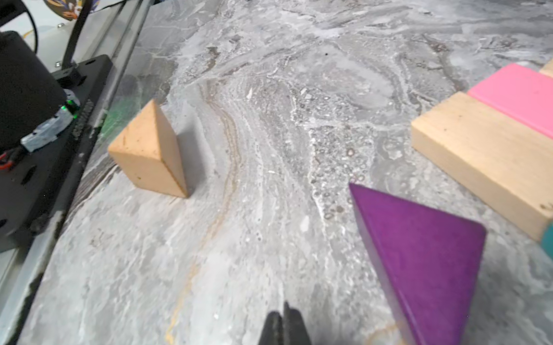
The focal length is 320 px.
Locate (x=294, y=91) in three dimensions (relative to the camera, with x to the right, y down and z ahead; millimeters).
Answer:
(11, -48, 200)

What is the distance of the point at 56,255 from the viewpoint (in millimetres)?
169

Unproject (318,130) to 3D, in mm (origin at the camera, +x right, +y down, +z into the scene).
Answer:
(23, -21, 171)

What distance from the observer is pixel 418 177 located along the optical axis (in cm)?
13.5

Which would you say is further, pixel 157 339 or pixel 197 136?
pixel 197 136

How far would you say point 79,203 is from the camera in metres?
0.192

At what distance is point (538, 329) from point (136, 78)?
11.81 inches

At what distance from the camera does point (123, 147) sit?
0.535ft

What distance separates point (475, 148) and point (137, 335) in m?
0.143

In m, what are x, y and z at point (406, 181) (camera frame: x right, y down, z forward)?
(0.055, 0.003, 0.135)

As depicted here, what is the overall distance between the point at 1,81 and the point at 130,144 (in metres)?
0.110

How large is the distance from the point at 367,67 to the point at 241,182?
10.4 centimetres

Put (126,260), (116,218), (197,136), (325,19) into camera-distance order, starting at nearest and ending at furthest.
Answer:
(126,260) < (116,218) < (197,136) < (325,19)

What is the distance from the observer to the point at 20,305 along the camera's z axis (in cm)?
15.3

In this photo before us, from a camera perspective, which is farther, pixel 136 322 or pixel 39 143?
pixel 39 143

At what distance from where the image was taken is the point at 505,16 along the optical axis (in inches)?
7.42

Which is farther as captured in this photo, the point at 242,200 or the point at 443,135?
the point at 242,200

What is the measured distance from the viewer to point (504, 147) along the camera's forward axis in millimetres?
116

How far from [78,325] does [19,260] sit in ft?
0.209

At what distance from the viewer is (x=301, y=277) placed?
122mm

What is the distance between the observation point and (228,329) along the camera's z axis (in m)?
0.118

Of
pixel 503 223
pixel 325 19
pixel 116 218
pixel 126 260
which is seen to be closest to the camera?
pixel 503 223
